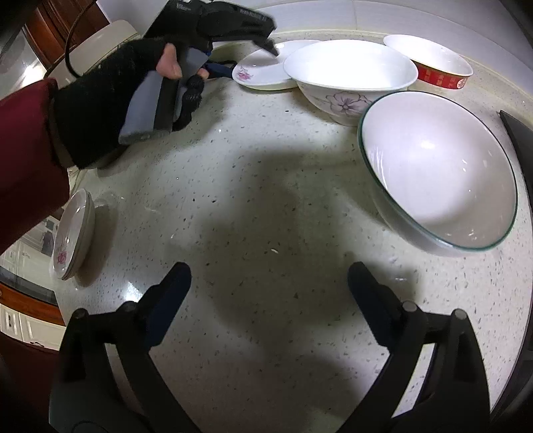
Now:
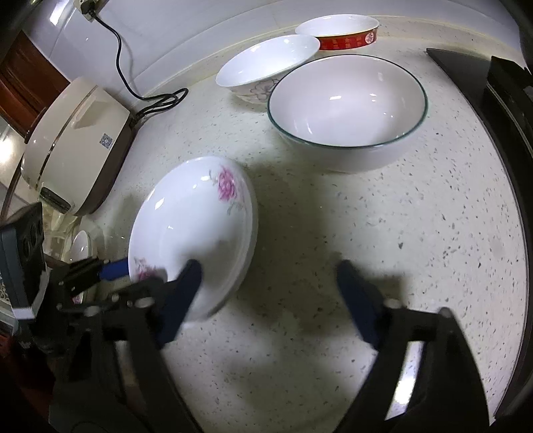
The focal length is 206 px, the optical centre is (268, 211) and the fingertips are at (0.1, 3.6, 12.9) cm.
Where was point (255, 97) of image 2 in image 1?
[328, 105]
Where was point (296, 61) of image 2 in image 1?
[390, 82]
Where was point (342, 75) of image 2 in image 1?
[445, 124]
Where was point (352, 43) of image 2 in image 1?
[444, 82]
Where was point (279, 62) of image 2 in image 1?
[366, 75]
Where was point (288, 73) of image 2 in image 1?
[384, 95]
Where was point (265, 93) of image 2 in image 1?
[343, 105]
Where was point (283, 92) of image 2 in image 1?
[378, 115]
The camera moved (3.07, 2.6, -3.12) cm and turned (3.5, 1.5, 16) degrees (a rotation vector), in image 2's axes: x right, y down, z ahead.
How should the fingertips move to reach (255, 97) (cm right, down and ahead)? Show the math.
In image 1: (328, 105)
Lens distortion: too large to triangulate
Estimated depth: about 16.2 cm
Right of the camera: about -1.1 cm
Down from the camera: about -10.1 cm
From the fingertips = (right, down, depth) - fingertips = (-1.1, -10.1, 16.2) - (0.1, 3.6, 12.9) = (-1.2, -13.7, 3.3) cm
Between the fingers? no
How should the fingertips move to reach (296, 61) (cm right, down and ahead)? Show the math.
In image 1: (390, 82)
Lens distortion: too large to triangulate
Estimated depth: about 16.4 cm
Right of the camera: about 2.8 cm
Down from the camera: about -15.0 cm
From the fingertips = (right, down, depth) - fingertips = (2.8, -15.0, 16.4) - (0.1, 3.6, 12.9) = (2.7, -18.6, 3.5) cm
Between the fingers? no
